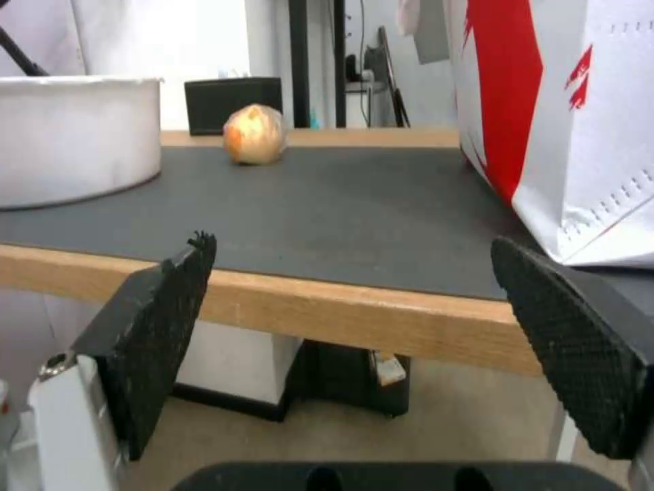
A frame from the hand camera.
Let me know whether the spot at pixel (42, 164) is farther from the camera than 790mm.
no
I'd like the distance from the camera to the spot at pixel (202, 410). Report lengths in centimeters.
124.2cm
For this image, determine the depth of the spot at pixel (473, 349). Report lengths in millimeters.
194mm
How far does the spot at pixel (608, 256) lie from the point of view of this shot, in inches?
7.9in
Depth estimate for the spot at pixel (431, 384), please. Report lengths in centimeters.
126.2cm
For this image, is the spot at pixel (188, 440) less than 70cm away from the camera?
no
